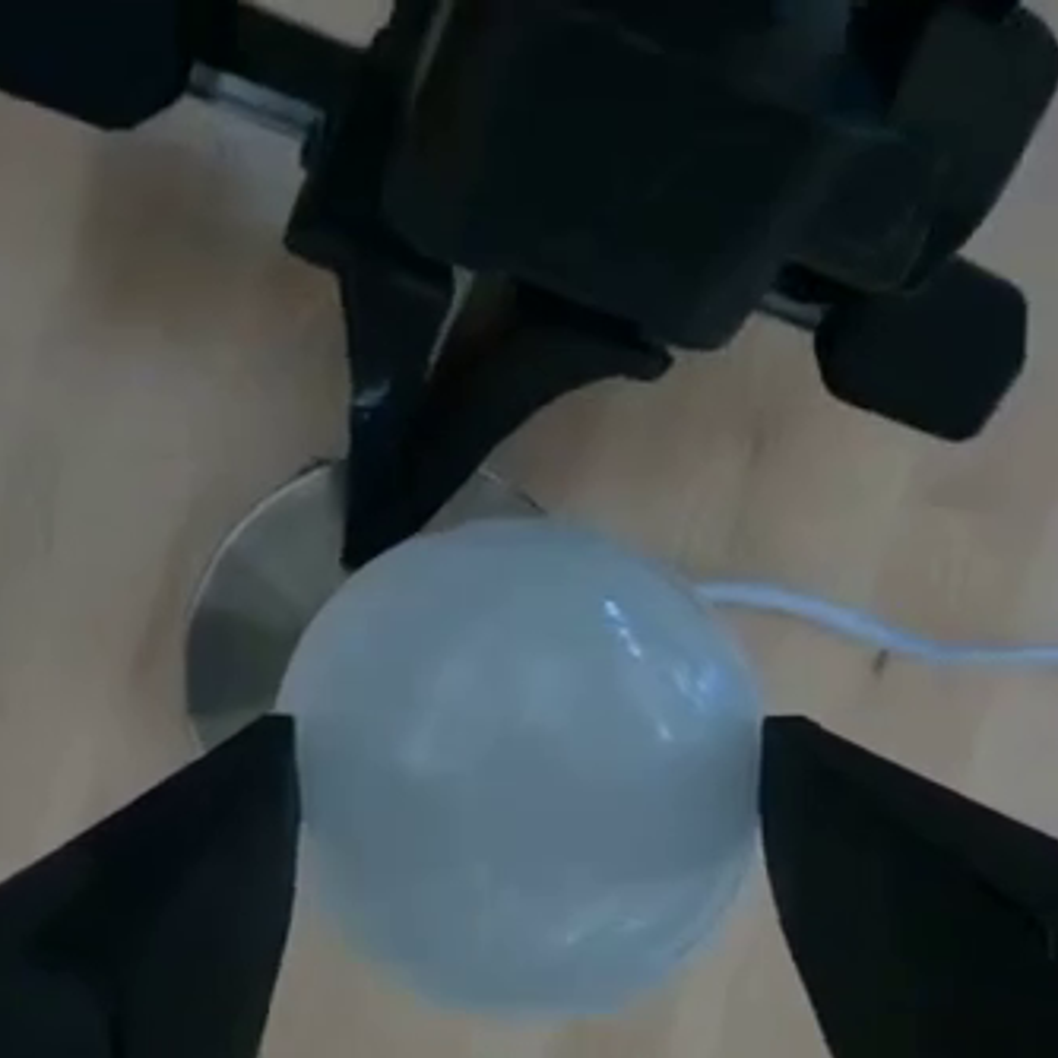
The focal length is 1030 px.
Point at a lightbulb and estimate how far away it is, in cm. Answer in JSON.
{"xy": [517, 692], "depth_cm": 10.7}
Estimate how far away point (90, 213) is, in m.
0.243
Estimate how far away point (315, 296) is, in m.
0.252
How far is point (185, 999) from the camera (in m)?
0.071
